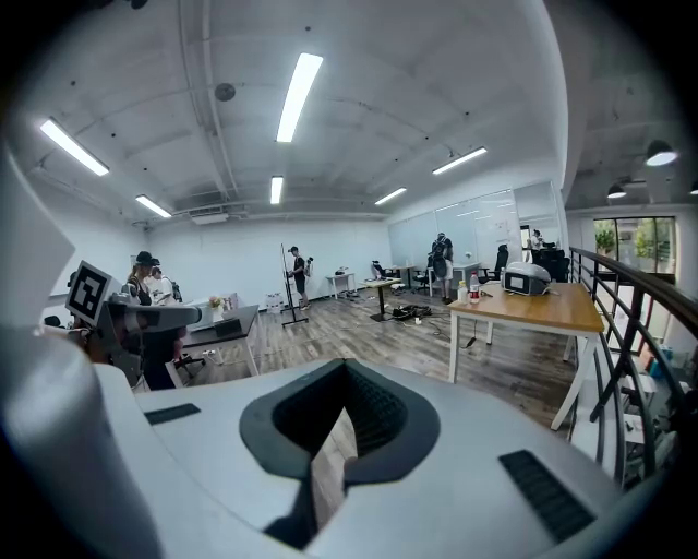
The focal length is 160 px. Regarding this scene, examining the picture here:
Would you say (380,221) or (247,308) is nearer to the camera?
(247,308)

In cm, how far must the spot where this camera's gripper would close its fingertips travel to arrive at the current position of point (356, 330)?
280.9

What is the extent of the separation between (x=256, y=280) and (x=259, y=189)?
2690mm

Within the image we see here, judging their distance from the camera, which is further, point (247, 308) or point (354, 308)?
point (354, 308)

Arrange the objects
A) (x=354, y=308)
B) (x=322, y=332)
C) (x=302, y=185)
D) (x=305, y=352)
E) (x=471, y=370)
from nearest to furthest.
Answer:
(x=471, y=370) < (x=305, y=352) < (x=322, y=332) < (x=354, y=308) < (x=302, y=185)

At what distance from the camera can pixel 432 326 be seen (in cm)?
238.7

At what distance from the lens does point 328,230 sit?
5590mm

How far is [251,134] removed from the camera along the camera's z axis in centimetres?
216.4

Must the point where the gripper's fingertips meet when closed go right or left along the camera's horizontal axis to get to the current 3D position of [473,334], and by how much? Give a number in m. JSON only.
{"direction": "right", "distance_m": 1.724}

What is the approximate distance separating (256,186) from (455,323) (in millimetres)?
5303

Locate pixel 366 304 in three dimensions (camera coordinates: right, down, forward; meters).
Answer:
(0.489, 0.711, 4.304)

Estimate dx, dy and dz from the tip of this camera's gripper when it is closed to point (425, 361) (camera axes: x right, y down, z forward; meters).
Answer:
(0.860, 0.881, 1.500)

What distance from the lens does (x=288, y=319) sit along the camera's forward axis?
3.809 metres

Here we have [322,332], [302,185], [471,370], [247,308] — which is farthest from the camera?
[302,185]

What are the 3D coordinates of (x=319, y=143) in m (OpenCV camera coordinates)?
(-0.628, -2.851, 2.933)

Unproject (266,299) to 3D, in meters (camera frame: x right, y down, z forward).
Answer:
(-2.423, 0.668, 4.577)

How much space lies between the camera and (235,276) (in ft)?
14.280

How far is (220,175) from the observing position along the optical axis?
9.363 feet

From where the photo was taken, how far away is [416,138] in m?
2.934

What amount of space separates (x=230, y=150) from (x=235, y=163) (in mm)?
442

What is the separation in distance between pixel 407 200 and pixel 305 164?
11.556 ft

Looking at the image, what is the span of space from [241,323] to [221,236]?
168.96 inches

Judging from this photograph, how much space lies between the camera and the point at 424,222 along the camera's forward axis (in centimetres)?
482.1

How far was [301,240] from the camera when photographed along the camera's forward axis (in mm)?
5195

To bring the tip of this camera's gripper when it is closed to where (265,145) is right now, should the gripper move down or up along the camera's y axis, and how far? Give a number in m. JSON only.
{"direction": "up", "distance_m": 2.672}

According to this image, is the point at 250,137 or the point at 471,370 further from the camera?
the point at 250,137

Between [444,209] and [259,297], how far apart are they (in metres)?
6.049
